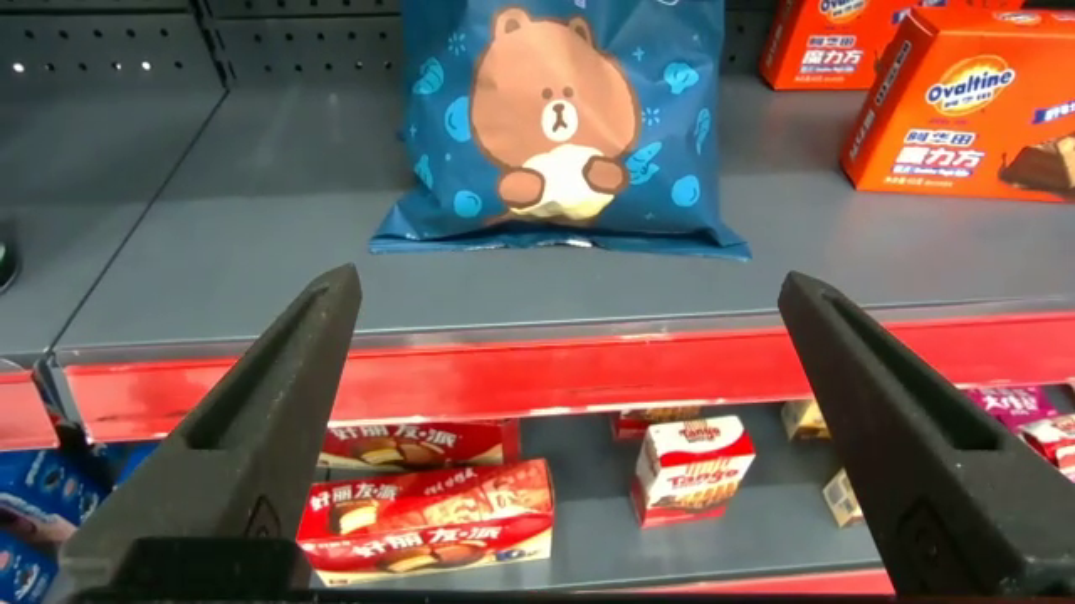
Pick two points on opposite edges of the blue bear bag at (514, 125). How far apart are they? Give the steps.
Physical size ≈ 15.7 cm
Edge pixels: (405, 124), (716, 129)
Size in pixels = sqrt((716 - 405)^2 + (129 - 124)^2) = 311 px
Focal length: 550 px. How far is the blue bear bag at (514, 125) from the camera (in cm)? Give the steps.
Distance from the camera = focal length * physical size / size in pixels = 550 * 15.7 / 311 = 27.8 cm
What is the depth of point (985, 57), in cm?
28.8
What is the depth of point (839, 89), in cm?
44.8
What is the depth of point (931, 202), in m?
0.34
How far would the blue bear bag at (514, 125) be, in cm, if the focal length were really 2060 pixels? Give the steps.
Distance from the camera = focal length * physical size / size in pixels = 2060 * 15.7 / 311 = 104.0 cm
